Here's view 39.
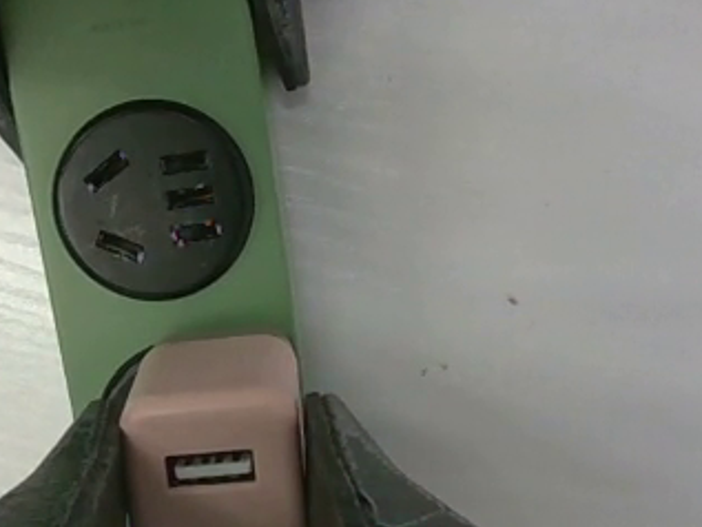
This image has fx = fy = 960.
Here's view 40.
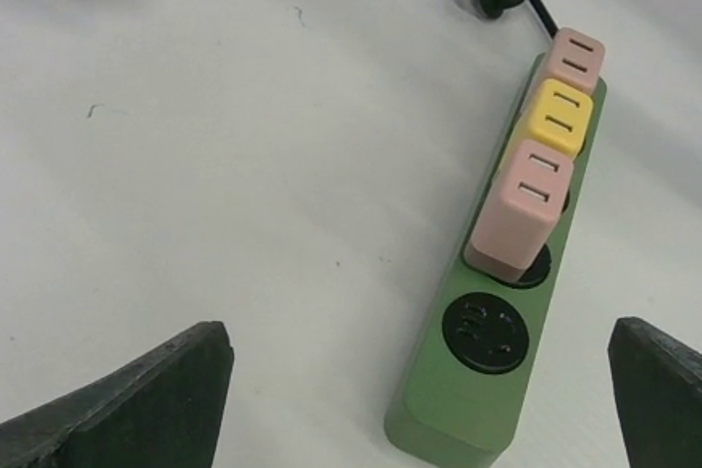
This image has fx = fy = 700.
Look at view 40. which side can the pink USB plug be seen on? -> right
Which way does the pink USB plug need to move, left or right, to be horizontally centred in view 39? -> right
